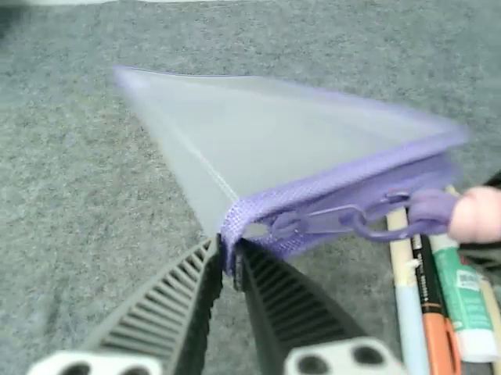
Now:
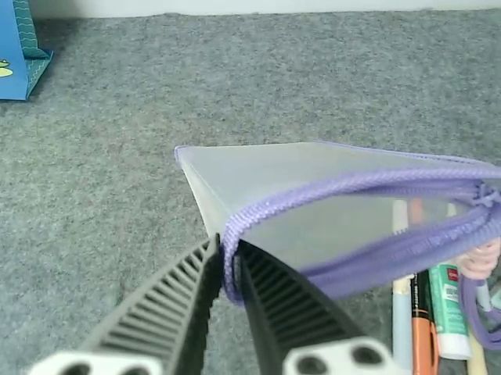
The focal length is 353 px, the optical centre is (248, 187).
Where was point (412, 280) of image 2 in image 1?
[416, 268]
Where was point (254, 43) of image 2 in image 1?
[219, 28]
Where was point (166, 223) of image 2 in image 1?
[116, 219]
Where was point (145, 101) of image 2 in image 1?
[94, 86]
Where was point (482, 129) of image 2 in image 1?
[471, 105]
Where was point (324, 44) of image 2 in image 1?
[295, 28]
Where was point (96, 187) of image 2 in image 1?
[31, 181]
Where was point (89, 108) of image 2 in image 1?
[28, 95]
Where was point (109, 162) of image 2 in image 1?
[49, 153]
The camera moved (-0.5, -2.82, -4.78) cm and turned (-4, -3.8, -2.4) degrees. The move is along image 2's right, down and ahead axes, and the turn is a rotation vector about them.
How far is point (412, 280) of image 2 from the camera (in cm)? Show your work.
Match in image 1: (416, 268)
Lens distortion: small
With the camera's turn undone = (416, 268) rotated by (4, 3.8, 2.4) degrees = (440, 252)
Shift in x = 440 − 412 = 28 px
Pixels from centre = 440 − 248 = 192 px
Depth = (focal length × move right − pixels from centre × move ahead) / shift = (353 × (-0.5) − 192 × (-4.78)) / 28 = (-176.5 − (-917.76)) / 28 = 741.26 / 28 = 26.5 cm
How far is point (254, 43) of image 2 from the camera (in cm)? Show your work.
Match in image 1: (219, 28)
Lens distortion: small
With the camera's turn undone = (219, 28) rotated by (4, 3.8, 2.4) degrees = (249, -3)
Shift in y = -3 − 43 = -46 px
Pixels from centre = -3 − 187 = -190 px
Depth = (focal length × move down − pixels from centre × move ahead) / shift = (353 × (-2.82) − (-190) × (-4.78)) / (-46) = (-995.46 − 908.2) / (-46) = -1903.66 / (-46) = 41.4 cm
